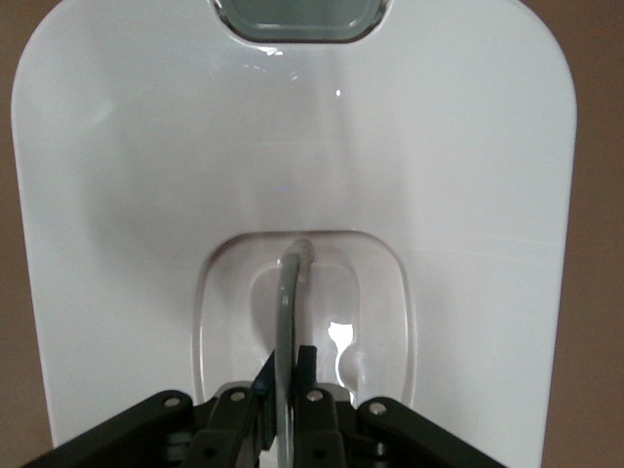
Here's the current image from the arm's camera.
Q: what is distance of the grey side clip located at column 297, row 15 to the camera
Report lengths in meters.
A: The depth is 0.140 meters.
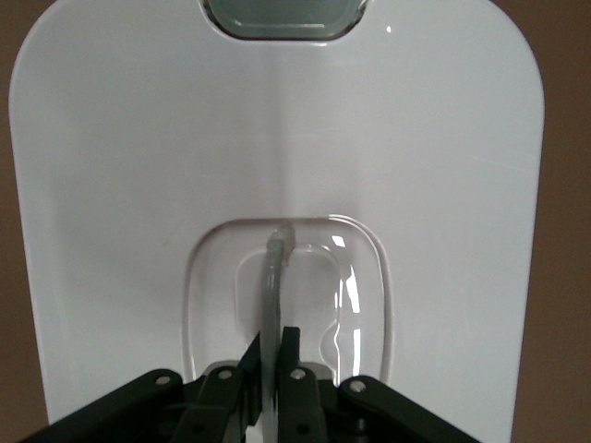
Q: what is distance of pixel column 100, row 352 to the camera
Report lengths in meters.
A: The depth is 0.198 meters.
